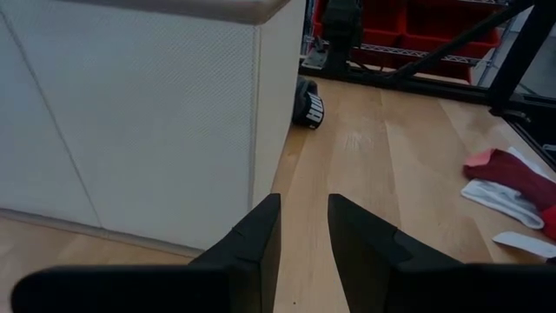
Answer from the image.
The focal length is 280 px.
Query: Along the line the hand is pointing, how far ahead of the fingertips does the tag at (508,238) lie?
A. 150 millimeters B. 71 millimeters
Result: A
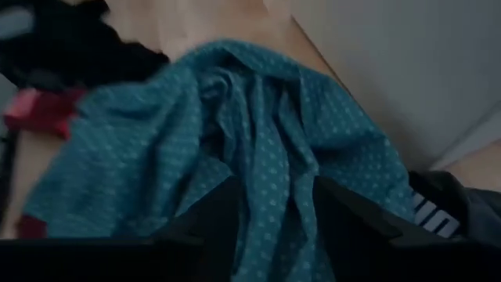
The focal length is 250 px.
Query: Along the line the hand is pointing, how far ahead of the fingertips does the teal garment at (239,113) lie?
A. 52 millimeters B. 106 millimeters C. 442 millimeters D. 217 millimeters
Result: B
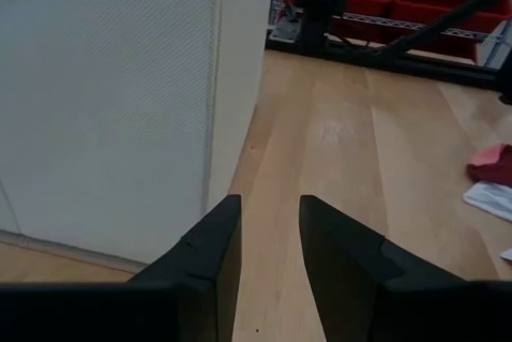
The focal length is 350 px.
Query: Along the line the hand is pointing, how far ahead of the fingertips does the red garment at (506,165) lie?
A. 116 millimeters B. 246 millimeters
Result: B
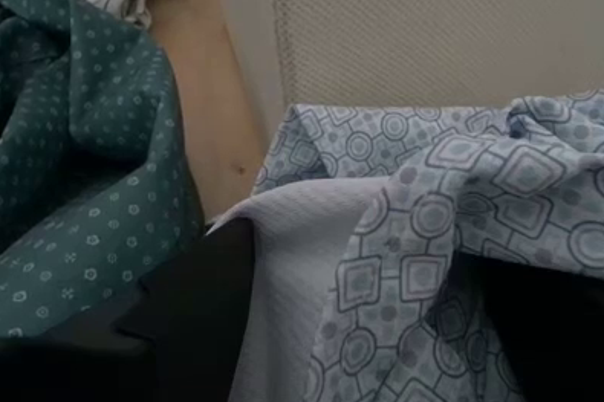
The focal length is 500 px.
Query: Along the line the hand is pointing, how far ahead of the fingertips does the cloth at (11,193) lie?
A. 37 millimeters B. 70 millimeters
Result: B
